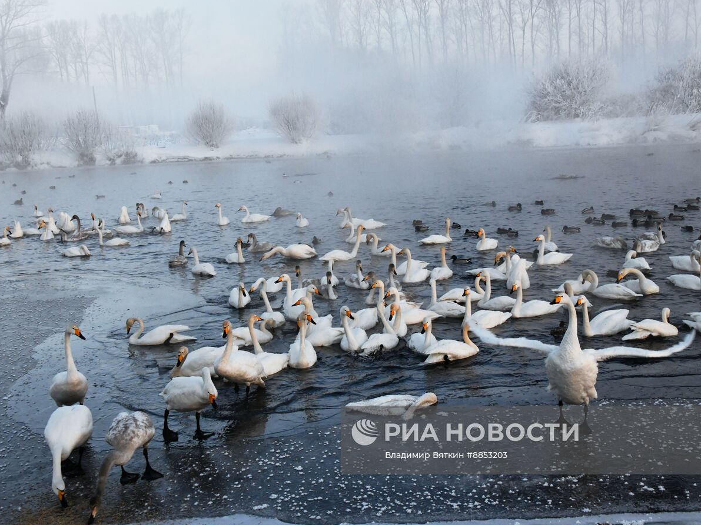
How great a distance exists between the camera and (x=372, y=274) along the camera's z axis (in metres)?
11.0

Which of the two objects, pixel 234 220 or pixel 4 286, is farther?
pixel 234 220

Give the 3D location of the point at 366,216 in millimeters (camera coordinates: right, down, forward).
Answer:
(495, -1385, 19758)

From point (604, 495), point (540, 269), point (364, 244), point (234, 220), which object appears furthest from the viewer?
point (234, 220)

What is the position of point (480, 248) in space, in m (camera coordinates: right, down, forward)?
(2.77, -0.30, 14.00)

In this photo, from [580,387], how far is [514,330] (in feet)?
9.69

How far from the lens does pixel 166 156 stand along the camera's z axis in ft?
167

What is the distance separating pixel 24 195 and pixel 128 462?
29.6 m

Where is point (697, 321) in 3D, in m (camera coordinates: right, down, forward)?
(4.42, 0.76, 8.42)

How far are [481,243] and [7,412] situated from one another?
9783mm

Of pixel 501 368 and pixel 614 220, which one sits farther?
pixel 614 220

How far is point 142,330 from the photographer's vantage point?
29.6 feet

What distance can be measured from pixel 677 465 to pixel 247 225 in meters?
15.9

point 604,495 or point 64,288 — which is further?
point 64,288

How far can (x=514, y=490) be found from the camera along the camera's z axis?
5209 mm

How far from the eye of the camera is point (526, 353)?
813 cm

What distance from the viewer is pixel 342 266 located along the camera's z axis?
13640 millimetres

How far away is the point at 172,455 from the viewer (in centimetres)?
599

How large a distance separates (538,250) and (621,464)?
26.1ft

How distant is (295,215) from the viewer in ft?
69.7

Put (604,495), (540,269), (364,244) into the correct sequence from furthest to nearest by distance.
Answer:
(364,244)
(540,269)
(604,495)

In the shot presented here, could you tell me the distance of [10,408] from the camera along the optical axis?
7.10 metres

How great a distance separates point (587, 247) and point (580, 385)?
29.3 feet
